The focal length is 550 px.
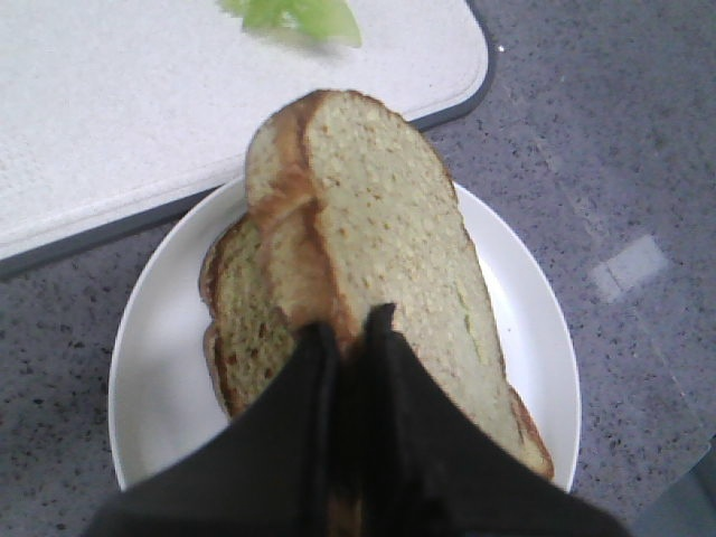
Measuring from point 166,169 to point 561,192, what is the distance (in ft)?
0.644

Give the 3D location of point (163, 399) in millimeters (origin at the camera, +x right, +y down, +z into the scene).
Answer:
(-68, 54, 192)

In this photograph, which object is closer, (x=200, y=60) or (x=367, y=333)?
(x=367, y=333)

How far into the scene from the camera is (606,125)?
0.316 meters

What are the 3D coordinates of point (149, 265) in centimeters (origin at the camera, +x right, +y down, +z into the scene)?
(-7.2, 0.8, 19.0)

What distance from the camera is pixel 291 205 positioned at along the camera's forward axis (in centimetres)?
12.4

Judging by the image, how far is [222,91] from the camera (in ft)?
0.777

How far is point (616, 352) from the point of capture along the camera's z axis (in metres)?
0.270

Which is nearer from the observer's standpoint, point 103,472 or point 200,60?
point 103,472

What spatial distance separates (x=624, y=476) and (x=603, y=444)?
0.017 meters

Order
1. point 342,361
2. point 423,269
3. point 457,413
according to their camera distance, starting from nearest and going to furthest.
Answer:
point 457,413 < point 342,361 < point 423,269

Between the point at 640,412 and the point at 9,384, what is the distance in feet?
0.871

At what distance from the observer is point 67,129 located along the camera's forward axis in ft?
0.692

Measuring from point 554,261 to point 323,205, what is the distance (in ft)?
0.606

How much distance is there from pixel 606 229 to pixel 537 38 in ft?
0.386

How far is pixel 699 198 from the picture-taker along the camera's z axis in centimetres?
32.3

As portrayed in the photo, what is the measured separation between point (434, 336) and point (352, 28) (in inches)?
6.52

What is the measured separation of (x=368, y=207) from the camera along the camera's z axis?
14.2 cm

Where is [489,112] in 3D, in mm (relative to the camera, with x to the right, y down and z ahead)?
(69, -69, 291)

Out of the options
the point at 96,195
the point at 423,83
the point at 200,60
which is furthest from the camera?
the point at 423,83

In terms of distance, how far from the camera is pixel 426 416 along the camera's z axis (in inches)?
3.30

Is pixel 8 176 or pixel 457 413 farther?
pixel 8 176

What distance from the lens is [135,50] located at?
0.230 m
